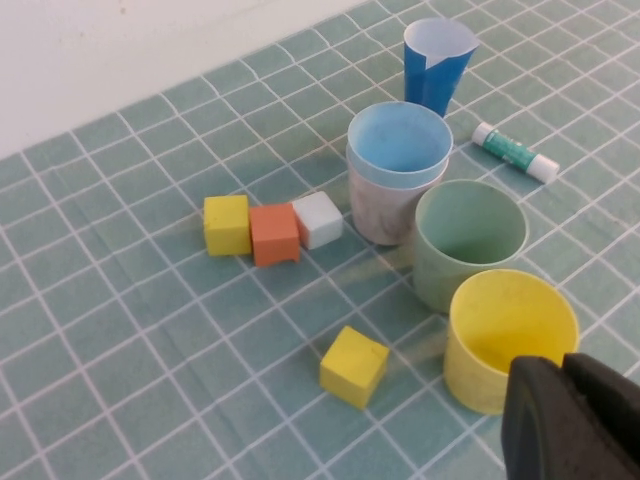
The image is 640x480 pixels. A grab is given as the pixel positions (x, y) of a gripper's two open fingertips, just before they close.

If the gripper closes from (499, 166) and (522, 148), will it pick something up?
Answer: Yes

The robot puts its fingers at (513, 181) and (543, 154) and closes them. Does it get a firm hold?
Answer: Yes

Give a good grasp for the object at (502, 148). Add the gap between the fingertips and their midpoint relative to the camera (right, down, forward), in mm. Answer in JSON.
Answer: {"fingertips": [[491, 172], [510, 131]], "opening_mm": 61, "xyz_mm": [168, -88, 572]}

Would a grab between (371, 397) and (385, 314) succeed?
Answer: No

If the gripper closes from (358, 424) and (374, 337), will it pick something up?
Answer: Yes

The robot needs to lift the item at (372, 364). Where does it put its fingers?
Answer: [[317, 355], [390, 392]]

